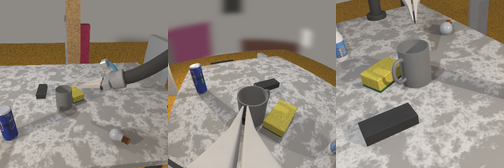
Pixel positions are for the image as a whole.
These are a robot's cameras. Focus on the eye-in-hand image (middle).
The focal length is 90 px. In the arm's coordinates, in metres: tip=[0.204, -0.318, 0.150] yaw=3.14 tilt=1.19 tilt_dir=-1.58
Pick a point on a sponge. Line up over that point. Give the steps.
Sponge: at (279, 118)
Where the gripper would land if it went straight down: (247, 137)
Error right in the image ≈ 0.089 m
Error up in the image ≈ 0.037 m
Image right, in the arm's axes = (cos(yaw), sin(yaw)) = (cos(3.14), sin(3.14)) = (-1.000, 0.002)
Image up, in the arm's axes = (-sin(yaw), cos(yaw)) = (-0.002, -1.000)
Move = error right × image right + error up × image up = 0.089 × (-1.000, 0.002) + 0.037 × (-0.002, -1.000) = (-0.089, -0.037) m
New position = tip + move = (0.204, -0.318) + (-0.089, -0.037) = (0.115, -0.355) m
Distance to move = √((-0.089)² + (-0.037)²) = 0.096 m
Lined up to begin with (within 0.02 m)? 0.096 ≥ 0.02, so no
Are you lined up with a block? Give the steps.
Block: at (268, 84)
Where the gripper would land if it went straight down: (247, 137)
Error right in the image ≈ 0.088 m
Error up in the image ≈ 0.227 m
Image right, in the arm's axes = (cos(yaw), sin(yaw)) = (cos(3.14), sin(3.14)) = (-1.000, 0.002)
Image up, in the arm's axes = (-sin(yaw), cos(yaw)) = (-0.002, -1.000)
Move = error right × image right + error up × image up = 0.088 × (-1.000, 0.002) + 0.227 × (-0.002, -1.000) = (-0.088, -0.227) m
New position = tip + move = (0.204, -0.318) + (-0.088, -0.227) = (0.116, -0.545) m
Distance to move = √((-0.088)² + (-0.227)²) = 0.243 m
Lined up (within 0.02 m)? 0.243 ≥ 0.02, so no
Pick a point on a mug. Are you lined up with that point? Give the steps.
Mug: at (254, 99)
Where the gripper would land if it went straight down: (247, 137)
Error right in the image ≈ 0.021 m
Error up in the image ≈ 0.110 m
Image right, in the arm's axes = (cos(yaw), sin(yaw)) = (cos(3.14), sin(3.14)) = (-1.000, 0.002)
Image up, in the arm's axes = (-sin(yaw), cos(yaw)) = (-0.002, -1.000)
Move = error right × image right + error up × image up = 0.021 × (-1.000, 0.002) + 0.110 × (-0.002, -1.000) = (-0.021, -0.110) m
New position = tip + move = (0.204, -0.318) + (-0.021, -0.110) = (0.183, -0.428) m
Distance to move = √((-0.021)² + (-0.110)²) = 0.112 m
Lined up (within 0.02 m)? 0.112 ≥ 0.02, so no
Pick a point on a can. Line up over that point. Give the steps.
Can: at (198, 78)
Where the gripper would land if it went straight down: (247, 137)
Error right in the image ≈ -0.206 m
Error up in the image ≈ 0.179 m
Image right, in the arm's axes = (cos(yaw), sin(yaw)) = (cos(3.14), sin(3.14)) = (-1.000, 0.002)
Image up, in the arm's axes = (-sin(yaw), cos(yaw)) = (-0.002, -1.000)
Move = error right × image right + error up × image up = -0.206 × (-1.000, 0.002) + 0.179 × (-0.002, -1.000) = (0.206, -0.179) m
New position = tip + move = (0.204, -0.318) + (0.206, -0.179) = (0.410, -0.497) m
Distance to move = √(0.206² + (-0.179)²) = 0.273 m
Lined up to begin with (within 0.02 m)? 0.273 ≥ 0.02, so no
